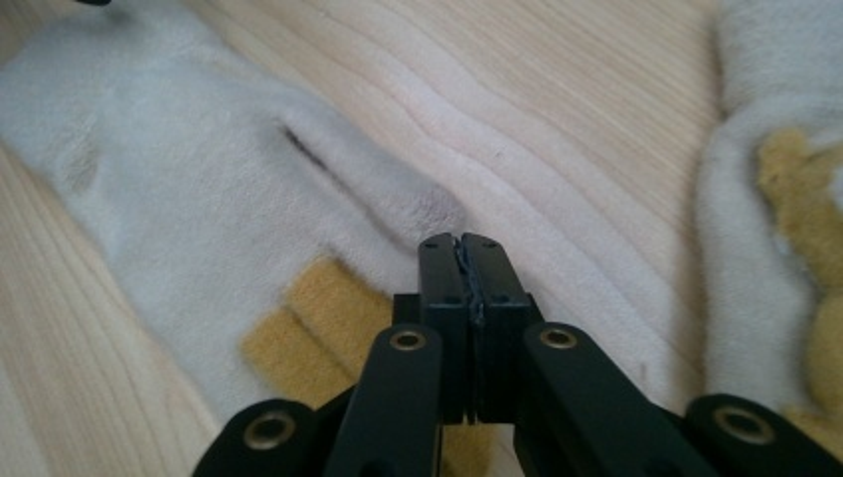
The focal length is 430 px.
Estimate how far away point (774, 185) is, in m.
0.114
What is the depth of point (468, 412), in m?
0.080
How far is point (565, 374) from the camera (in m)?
0.060
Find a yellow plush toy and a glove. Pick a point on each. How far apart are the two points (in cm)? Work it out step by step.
Yellow plush toy: at (798, 171), depth ≈ 11.0 cm
Glove: at (223, 183), depth ≈ 12.0 cm
Difference across the image ≈ 15.2 cm
Depth difference = 12.0 − 11.0 = 1.0 cm
Straight-line distance = √(difference across the image² + depth difference²) = √(15.2² + 1.0²) = 15.2 cm
